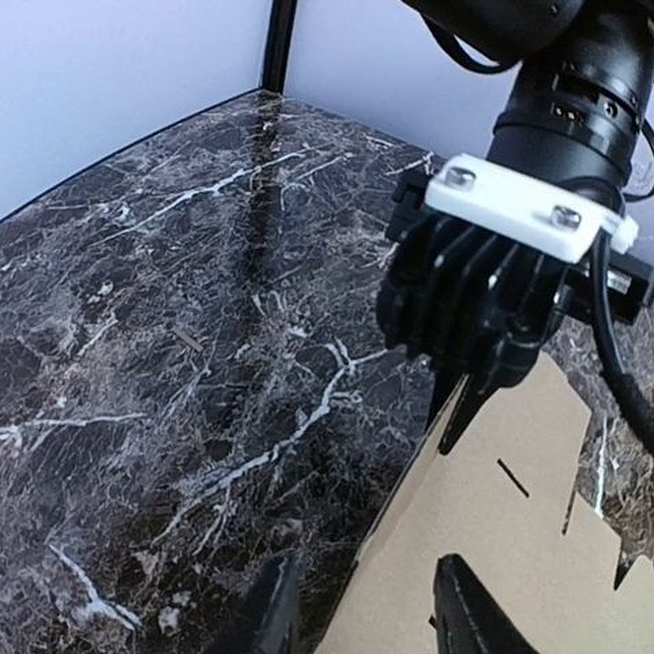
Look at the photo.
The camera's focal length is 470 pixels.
The gripper lines up with the cardboard at <458, 503> by moving to the right.
Looking at the slit at <500, 462>, you'd find the gripper off to the left in this shot.
